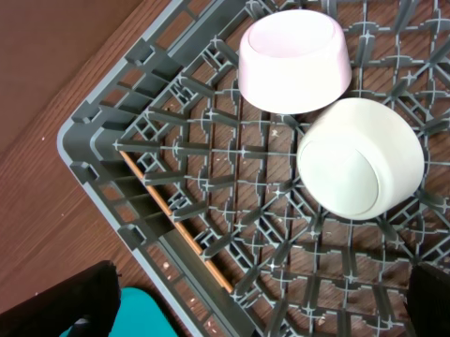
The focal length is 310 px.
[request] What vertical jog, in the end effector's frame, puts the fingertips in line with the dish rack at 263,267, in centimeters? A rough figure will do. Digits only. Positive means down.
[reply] 21
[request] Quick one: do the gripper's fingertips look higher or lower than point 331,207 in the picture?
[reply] lower
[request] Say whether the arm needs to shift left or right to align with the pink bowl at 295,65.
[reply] right
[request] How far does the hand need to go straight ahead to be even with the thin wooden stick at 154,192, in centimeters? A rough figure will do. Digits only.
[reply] 28
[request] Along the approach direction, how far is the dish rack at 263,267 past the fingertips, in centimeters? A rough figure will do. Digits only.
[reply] 23
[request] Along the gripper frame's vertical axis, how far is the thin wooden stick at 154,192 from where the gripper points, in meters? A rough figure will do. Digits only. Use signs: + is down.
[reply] 0.13
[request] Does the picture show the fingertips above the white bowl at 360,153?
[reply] no
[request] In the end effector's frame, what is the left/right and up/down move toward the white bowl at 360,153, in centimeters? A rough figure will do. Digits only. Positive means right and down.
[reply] (8, 2)
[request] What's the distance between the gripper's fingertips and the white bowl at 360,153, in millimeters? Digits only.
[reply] 179
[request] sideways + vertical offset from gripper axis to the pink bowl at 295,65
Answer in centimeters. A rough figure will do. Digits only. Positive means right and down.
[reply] (3, -4)
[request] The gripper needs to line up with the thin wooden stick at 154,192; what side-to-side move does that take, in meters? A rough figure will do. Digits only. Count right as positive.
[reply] -0.15
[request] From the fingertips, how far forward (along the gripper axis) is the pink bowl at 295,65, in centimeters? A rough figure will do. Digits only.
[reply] 21
